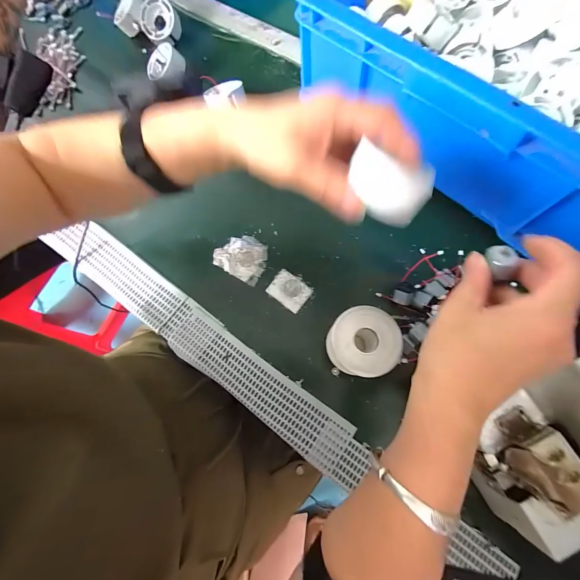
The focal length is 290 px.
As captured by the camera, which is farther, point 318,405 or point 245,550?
point 245,550

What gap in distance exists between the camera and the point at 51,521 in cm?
14.5

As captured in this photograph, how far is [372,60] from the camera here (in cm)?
27.6

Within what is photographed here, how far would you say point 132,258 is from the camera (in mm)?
363

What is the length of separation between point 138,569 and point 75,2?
2.599 feet

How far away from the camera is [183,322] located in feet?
1.11

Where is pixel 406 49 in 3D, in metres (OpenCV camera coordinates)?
(0.104, -0.213, 0.254)

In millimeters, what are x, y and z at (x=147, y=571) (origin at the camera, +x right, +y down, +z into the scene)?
(-88, 173, 177)

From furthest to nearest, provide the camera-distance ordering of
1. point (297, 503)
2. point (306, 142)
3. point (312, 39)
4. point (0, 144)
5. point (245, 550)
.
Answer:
point (297, 503) > point (245, 550) > point (312, 39) > point (0, 144) > point (306, 142)

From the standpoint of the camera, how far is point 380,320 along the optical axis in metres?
0.27

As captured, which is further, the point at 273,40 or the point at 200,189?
the point at 273,40

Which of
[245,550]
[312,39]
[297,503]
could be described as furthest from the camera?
[297,503]

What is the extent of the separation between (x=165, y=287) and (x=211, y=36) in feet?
1.35

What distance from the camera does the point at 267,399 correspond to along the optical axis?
31.3cm

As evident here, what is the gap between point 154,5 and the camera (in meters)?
0.42

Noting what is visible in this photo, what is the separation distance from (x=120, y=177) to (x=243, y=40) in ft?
1.19

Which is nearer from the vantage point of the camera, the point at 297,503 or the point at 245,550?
the point at 245,550

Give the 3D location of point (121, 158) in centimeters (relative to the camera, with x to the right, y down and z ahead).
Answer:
(-13.6, -10.6, 23.3)

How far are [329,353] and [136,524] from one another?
0.21 m

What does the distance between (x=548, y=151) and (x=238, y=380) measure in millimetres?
344

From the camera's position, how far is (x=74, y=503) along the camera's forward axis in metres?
0.16

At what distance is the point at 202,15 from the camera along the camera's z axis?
474mm

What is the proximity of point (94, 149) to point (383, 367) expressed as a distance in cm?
30.2
